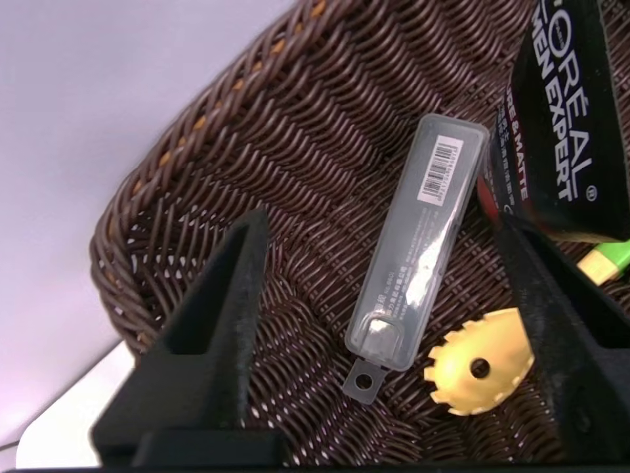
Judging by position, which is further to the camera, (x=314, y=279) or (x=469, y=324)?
(x=314, y=279)

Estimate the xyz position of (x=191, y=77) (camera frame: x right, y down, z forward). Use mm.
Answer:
(-44, -58, 158)

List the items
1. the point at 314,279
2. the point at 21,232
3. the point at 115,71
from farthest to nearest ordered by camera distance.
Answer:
the point at 314,279 > the point at 21,232 > the point at 115,71

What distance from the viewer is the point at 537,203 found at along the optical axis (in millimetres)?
127

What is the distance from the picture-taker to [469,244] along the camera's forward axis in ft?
0.711

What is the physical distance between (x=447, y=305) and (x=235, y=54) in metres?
0.154

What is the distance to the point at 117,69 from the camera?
0.139m

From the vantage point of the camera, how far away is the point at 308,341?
0.223m

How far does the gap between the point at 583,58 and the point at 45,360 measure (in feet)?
1.010

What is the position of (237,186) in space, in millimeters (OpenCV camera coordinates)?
(-35, -23, 196)

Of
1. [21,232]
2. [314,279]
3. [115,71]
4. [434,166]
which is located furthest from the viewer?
[314,279]

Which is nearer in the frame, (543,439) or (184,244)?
(543,439)

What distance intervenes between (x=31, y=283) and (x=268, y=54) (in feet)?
0.488

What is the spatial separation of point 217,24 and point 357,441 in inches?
7.14

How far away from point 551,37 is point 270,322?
167 mm

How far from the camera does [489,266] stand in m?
0.212

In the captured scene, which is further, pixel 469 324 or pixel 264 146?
pixel 469 324

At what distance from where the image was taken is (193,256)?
0.200m

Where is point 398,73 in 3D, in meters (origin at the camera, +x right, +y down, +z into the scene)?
(0.038, -0.075, 0.192)

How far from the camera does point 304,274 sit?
0.807 ft

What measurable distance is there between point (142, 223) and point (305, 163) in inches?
3.08

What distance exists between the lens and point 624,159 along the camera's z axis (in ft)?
0.273

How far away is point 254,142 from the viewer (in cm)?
18.1
